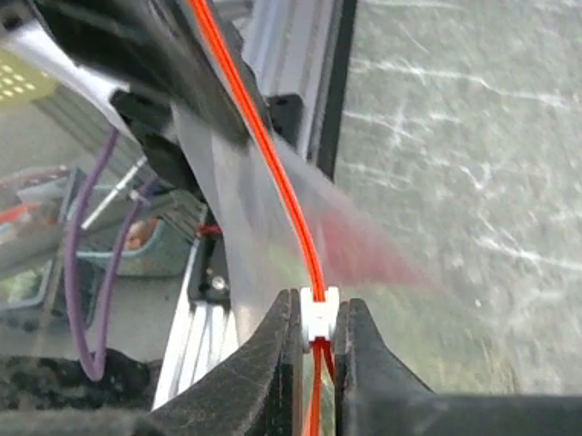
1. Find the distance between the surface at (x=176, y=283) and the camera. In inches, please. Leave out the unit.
20.1
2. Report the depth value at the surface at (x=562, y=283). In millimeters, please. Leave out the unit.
380
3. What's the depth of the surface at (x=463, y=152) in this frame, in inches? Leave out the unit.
18.2
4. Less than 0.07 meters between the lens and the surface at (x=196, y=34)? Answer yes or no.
No.
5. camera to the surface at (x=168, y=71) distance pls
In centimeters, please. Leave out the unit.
17.4
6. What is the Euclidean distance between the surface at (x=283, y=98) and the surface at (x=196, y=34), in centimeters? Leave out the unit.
39.5
